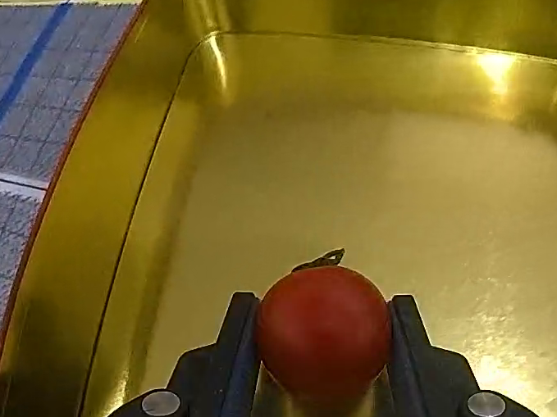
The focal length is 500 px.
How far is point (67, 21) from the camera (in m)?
0.222
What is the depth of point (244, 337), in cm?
10.0
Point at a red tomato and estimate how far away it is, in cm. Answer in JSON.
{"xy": [325, 323], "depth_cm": 10.2}
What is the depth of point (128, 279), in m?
0.151
